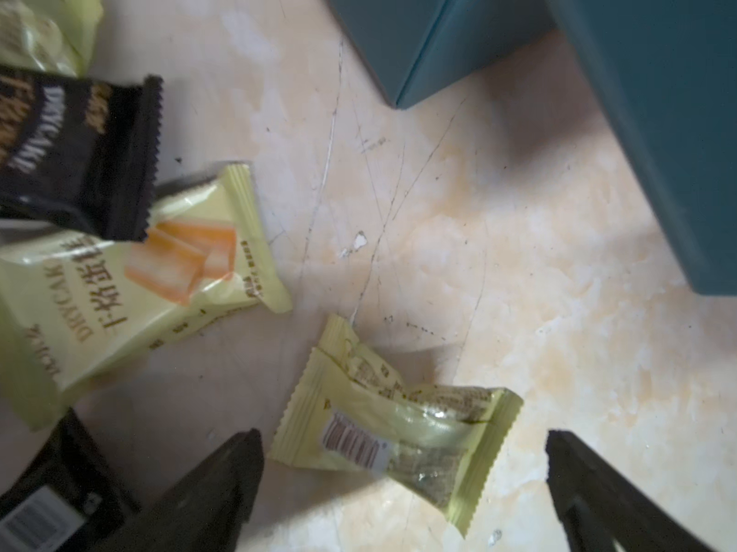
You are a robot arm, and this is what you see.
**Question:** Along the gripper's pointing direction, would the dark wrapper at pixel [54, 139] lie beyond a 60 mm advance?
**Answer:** No.

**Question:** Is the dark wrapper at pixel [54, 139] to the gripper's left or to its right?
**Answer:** left

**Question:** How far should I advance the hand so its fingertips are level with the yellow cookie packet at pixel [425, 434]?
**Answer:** Around 1.0 cm forward.

